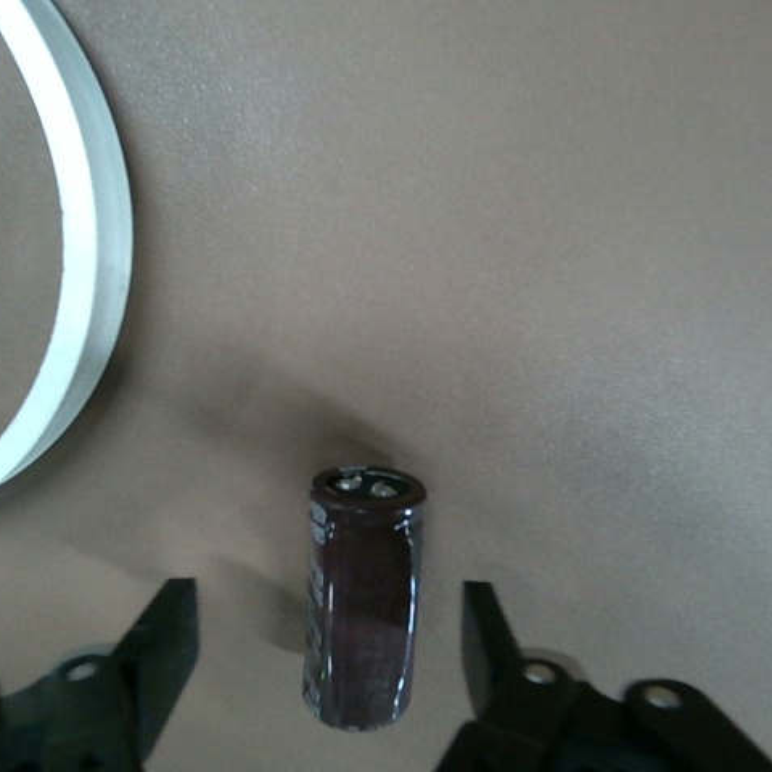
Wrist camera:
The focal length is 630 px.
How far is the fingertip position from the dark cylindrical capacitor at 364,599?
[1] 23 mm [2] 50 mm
[1]
